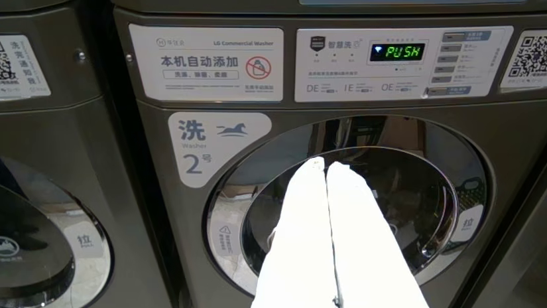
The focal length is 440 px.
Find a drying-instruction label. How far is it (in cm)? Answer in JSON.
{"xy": [201, 63], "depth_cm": 55.8}
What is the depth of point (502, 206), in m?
0.832
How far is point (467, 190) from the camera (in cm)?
78.5
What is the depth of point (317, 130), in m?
0.652
